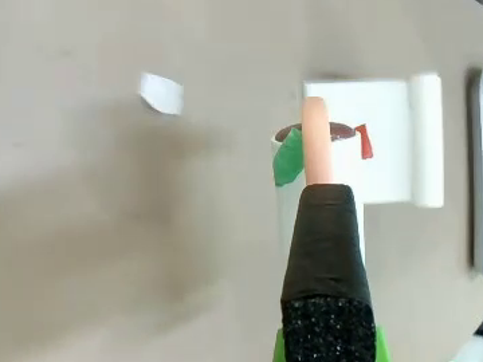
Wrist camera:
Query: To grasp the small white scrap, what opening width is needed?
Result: about 21 mm
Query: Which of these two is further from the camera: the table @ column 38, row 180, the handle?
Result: the table
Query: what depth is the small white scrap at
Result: about 285 mm
